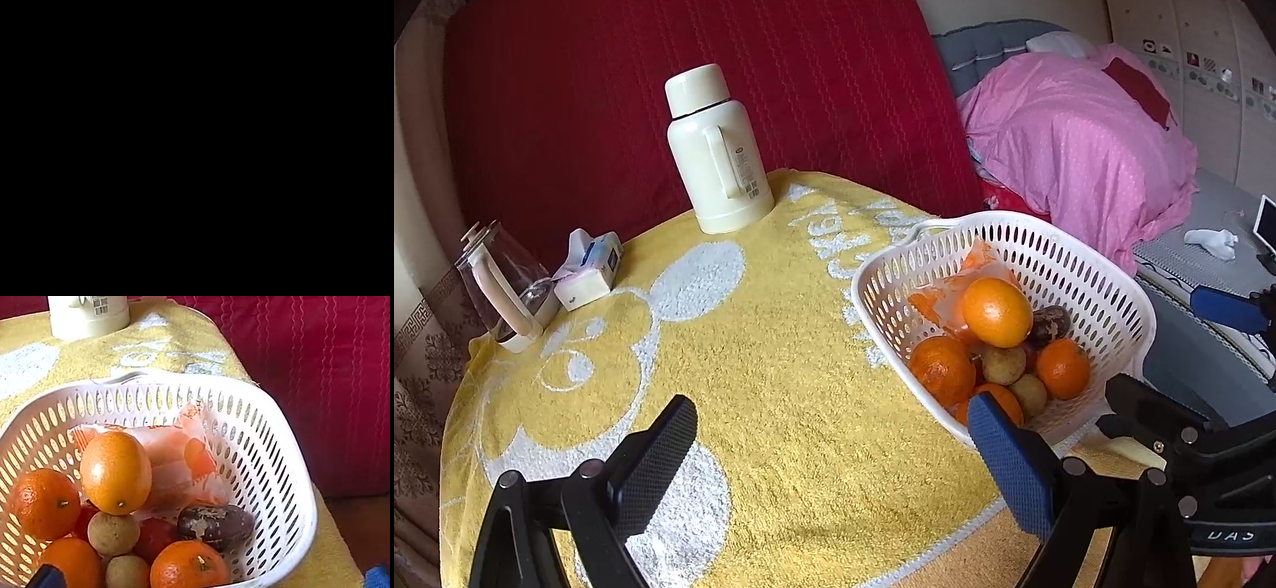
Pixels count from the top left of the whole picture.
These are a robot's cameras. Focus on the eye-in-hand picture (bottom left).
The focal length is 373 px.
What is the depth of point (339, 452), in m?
1.185
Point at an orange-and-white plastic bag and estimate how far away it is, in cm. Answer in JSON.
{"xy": [180, 455], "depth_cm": 21.8}
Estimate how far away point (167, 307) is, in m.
0.592
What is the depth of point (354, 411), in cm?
113.1
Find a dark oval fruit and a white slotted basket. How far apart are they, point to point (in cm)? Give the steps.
Dark oval fruit: at (216, 525), depth ≈ 19.7 cm
White slotted basket: at (276, 455), depth ≈ 20.6 cm
Offset in the image plane ≈ 5.0 cm
Depth offset = 20.6 - 19.7 = 0.9 cm
Straight-line distance = sqrt(offset in the image plane^2 + depth offset^2) = sqrt(5.0^2 + 0.9^2) = 5.1 cm
